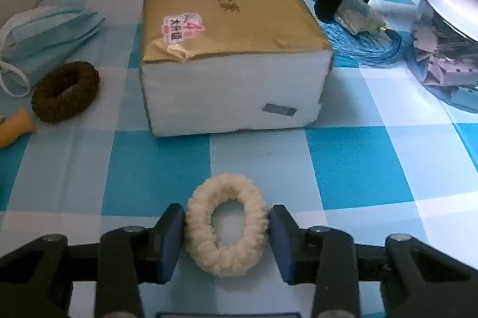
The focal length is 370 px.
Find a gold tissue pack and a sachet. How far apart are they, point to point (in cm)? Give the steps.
Gold tissue pack: pixel (227, 40), depth ≈ 17.2 cm
Sachet: pixel (359, 16), depth ≈ 28.6 cm
Offset in the image plane ≈ 12.1 cm
Depth offset = 28.6 − 17.2 = 11.4 cm
Straight-line distance = √(offset in the image plane² + depth offset²) = √(12.1² + 11.4²) = 16.6 cm
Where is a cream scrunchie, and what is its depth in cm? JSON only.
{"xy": [227, 231], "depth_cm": 16.7}
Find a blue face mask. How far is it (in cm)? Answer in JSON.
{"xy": [44, 40], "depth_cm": 23.3}
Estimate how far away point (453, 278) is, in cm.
7.1
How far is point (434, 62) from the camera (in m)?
0.238
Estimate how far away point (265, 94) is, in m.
0.192
